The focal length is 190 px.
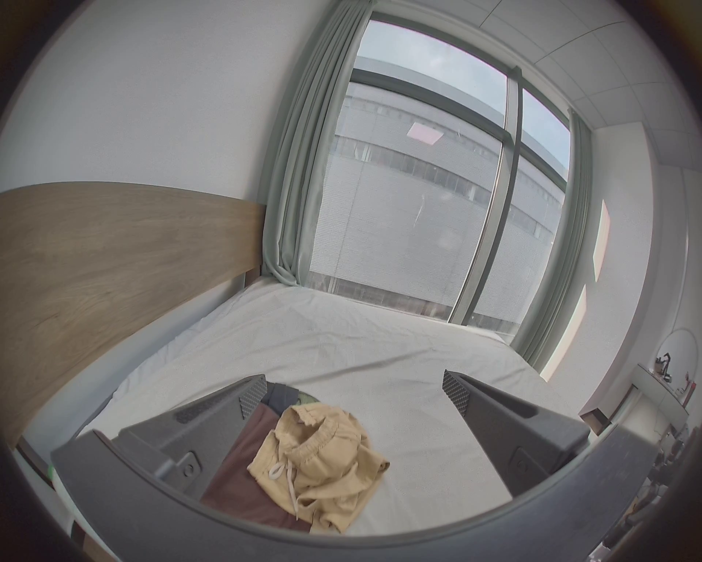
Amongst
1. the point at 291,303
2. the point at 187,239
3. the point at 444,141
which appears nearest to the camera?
the point at 187,239

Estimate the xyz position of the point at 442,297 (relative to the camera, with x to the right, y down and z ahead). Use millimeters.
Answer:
(775, 135, 1504)

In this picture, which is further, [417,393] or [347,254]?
[347,254]

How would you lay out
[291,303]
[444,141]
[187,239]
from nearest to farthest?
[187,239] < [291,303] < [444,141]

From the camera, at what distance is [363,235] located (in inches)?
52.59

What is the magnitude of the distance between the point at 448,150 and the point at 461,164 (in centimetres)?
14.6

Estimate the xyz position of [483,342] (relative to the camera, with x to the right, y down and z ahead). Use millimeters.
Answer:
(972, 444, 1179)

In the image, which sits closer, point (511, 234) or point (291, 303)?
point (291, 303)

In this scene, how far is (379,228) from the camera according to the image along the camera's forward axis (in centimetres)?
132.9

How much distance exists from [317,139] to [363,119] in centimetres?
44.8

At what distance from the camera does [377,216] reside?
1.303 metres

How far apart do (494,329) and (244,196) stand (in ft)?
7.109

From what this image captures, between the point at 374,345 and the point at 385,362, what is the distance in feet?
0.383

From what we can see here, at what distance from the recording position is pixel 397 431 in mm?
443

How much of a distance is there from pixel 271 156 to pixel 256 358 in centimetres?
109.9

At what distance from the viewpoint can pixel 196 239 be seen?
0.572 meters

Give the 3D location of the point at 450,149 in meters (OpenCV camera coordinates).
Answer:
(0.763, -1.011, 1.169)

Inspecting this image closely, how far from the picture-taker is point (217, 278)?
2.469 ft

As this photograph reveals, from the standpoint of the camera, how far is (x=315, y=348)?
0.715 m

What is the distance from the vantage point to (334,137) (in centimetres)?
113.2

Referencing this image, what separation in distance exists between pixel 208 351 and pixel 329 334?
19.27 inches

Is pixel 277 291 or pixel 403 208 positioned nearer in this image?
pixel 277 291

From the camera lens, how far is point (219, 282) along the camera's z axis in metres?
0.766
